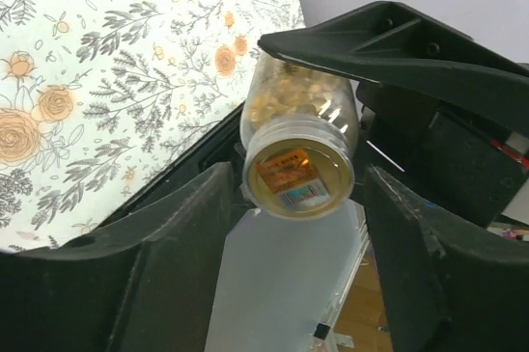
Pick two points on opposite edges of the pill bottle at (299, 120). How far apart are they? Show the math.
Real size ≈ 6.1 cm
Opposite edges: (291, 218), (304, 67)
Size in pixels = √((304 − 291)² + (218 − 67)²) = 152 px
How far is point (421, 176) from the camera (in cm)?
20.2
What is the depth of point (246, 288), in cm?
55.1
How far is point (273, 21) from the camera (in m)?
0.587
